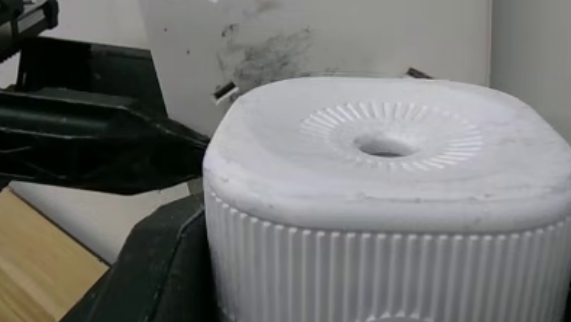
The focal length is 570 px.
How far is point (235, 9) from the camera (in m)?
0.134
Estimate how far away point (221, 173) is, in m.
0.074
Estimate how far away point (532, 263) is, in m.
0.071
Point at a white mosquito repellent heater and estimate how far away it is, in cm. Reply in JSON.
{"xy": [390, 189], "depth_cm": 7.0}
